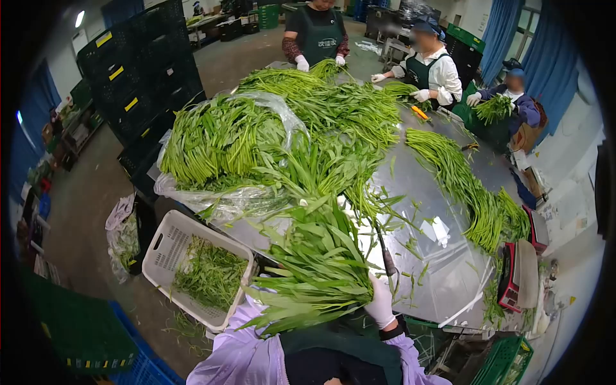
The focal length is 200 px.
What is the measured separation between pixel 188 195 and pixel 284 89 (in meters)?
0.650

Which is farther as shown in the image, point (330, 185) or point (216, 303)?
point (216, 303)

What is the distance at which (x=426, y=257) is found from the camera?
61.0cm

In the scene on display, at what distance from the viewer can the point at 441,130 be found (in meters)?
1.037

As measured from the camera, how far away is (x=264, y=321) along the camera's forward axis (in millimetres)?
296

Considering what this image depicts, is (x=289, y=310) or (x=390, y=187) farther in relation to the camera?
(x=390, y=187)

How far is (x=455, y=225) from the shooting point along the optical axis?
68.8cm

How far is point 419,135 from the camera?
876 mm

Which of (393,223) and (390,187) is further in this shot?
(390,187)

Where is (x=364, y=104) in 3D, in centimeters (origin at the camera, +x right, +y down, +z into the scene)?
(27.6, -44.2, 92.3)

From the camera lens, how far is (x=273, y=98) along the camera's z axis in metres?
0.771

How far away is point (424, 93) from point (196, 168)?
1.344 metres

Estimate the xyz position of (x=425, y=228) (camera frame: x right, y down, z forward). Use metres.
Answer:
(0.458, 0.152, 0.679)

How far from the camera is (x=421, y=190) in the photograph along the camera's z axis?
767 mm

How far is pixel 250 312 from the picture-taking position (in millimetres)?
316

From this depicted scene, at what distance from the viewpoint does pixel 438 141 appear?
830 mm

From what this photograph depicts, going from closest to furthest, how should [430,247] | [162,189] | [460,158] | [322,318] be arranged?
[322,318] < [430,247] < [162,189] < [460,158]

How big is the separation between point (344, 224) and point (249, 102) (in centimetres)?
60.4

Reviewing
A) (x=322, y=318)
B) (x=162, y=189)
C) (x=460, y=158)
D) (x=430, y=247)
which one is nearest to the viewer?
(x=322, y=318)

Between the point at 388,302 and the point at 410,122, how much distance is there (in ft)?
3.634

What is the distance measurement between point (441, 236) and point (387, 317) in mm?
470

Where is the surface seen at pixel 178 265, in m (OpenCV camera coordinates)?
(-0.855, 0.492, 1.001)

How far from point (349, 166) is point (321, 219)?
0.427 meters
